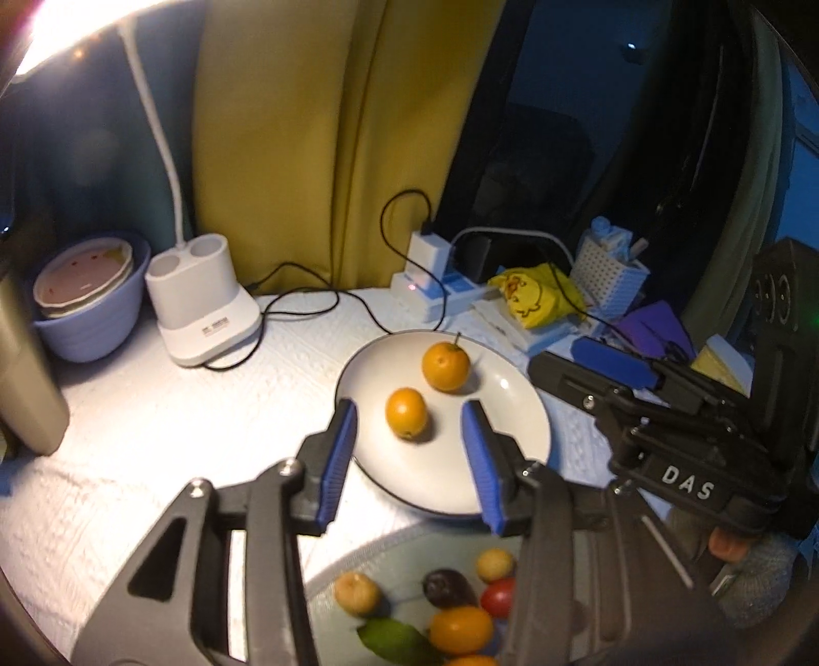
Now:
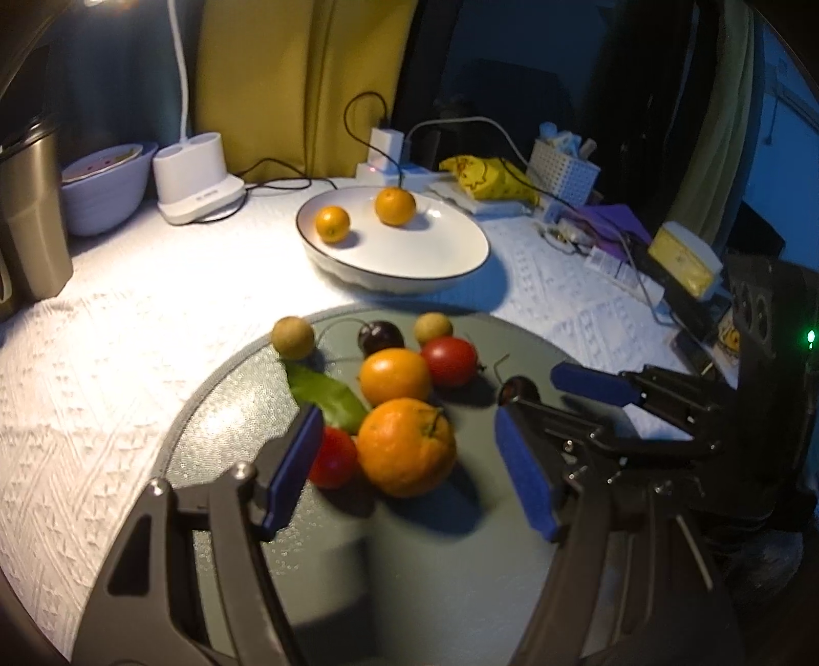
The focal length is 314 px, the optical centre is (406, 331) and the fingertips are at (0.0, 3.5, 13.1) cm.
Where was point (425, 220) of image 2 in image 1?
[477, 377]
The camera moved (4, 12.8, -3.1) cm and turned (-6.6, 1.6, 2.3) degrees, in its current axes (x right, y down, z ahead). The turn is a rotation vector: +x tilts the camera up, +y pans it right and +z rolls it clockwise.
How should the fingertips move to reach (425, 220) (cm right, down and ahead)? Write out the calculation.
Same point in image 1: (477, 377)
Lens distortion: small
With the camera's turn undone = (477, 377) rotated by (6.6, -1.6, -2.3) degrees = (468, 338)
Shift in y = 338 − 220 = 118 px
Pixels from centre = 338 − 331 = 7 px
Depth = (focal length × move down − pixels from centre × move ahead) / shift = (314 × 12.8 − 7 × (-3.1)) / 118 = (4019.2 − (-21.7)) / 118 = 4040.9 / 118 = 34.2 cm
Right of the camera ≈ 2.2 cm
Down from the camera ≈ -12.6 cm
Offset = (right, down, depth) − fingertips = (2.2, -12.6, 34.2) − (0.0, 3.5, 13.1) = (2.2, -16.1, 21.1) cm
Would the fingertips close on that exact spot? no
